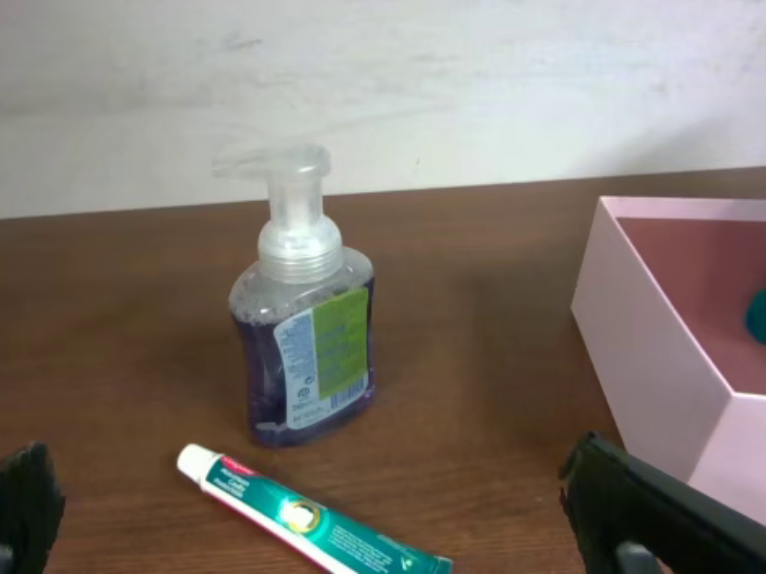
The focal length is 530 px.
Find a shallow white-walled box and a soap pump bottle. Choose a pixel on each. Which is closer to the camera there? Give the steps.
Shallow white-walled box: pixel (724, 401), depth ≈ 19.5 cm
Soap pump bottle: pixel (303, 291), depth ≈ 25.5 cm
Depths: 19.5 < 25.5
Closer to the camera: shallow white-walled box
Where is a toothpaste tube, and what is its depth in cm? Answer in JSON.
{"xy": [336, 542], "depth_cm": 24.0}
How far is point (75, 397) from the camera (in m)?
0.352
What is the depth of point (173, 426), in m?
0.327
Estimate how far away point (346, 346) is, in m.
0.283
